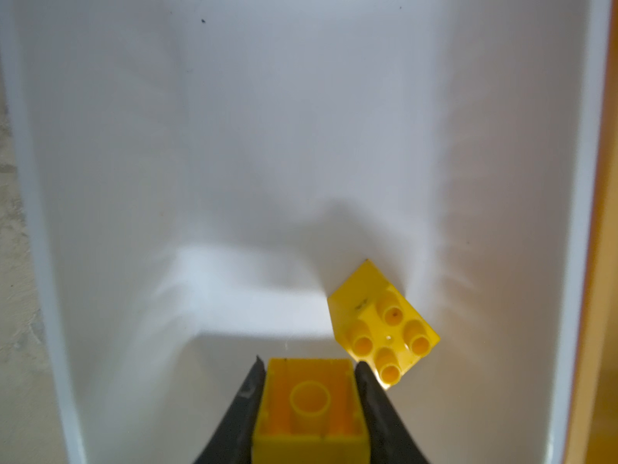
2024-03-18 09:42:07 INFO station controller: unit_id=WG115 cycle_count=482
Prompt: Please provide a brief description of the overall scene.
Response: The photograph looks down into a white container with plain, smooth sides. A yellow toy brick lies on its floor, while a gripper with dark jaws holds another yellow-orange brick at the bottom of the view. An orange-yellow surface runs along the right edge, and a rough greyish surface is visible at the left.

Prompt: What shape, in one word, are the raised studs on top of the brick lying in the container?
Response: Round

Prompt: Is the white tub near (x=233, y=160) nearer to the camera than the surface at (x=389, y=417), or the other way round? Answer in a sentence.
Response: The nearer to the camera, of the surface at (x=389, y=417) and the white tub near (x=233, y=160), is the surface at (x=389, y=417).

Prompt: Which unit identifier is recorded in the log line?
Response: The recorded unit identifier is WG115.

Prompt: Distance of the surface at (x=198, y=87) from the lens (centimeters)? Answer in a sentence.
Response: The depth at the surface at (x=198, y=87) is 12.6 cm.

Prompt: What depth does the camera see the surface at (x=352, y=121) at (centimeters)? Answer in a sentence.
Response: The z-distance from the camera to the surface at (x=352, y=121) is 12.8 cm.

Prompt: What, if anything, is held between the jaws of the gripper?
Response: A yellow-orange toy brick

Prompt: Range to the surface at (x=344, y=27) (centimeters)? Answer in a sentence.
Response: Seen from the camera, the surface at (x=344, y=27) lies at a depth of 12.1 cm.

